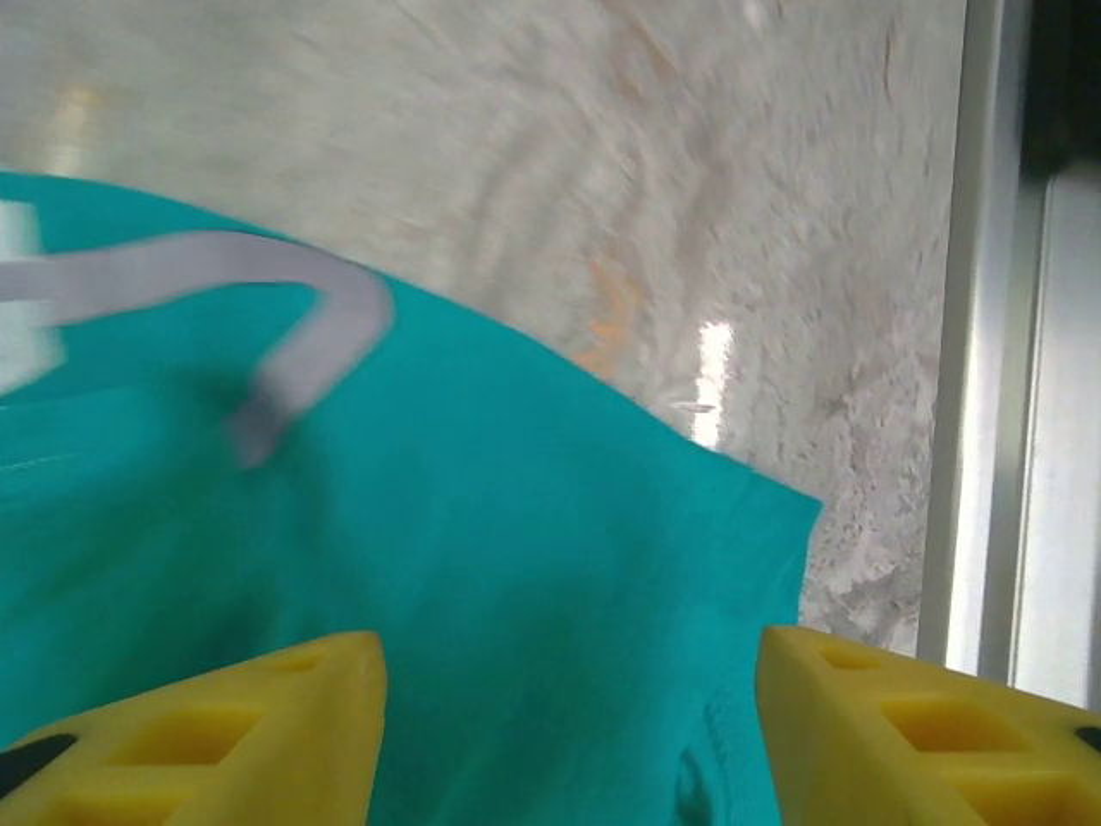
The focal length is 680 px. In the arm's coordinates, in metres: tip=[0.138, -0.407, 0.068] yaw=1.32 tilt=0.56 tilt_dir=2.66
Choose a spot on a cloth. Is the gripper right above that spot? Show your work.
Cloth: pixel (568, 575)
Spot straight below the gripper: (540, 612)
Offset right in the image ≈ 0.006 m
Offset up in the image ≈ 0.007 m
Image right, in the arm's axes = (cos(yaw), sin(yaw)) = (cos(1.32), sin(1.32)) = (0.248, 0.969)
Image up, in the arm's axes = (-sin(yaw), cos(yaw)) = (-0.969, 0.248)
Move = offset right · image right + offset up · image up = 0.006 · (0.248, 0.969) + 0.007 · (-0.969, 0.248) = (-0.005, 0.008) m
Target = tip + move = (0.138, -0.407) + (-0.005, 0.008) = (0.133, -0.399) m
Length of the move = √((-0.005)² + 0.008²) = 0.009 m
Lined up (within 0.02 m)? 0.009 < 0.02, so yes
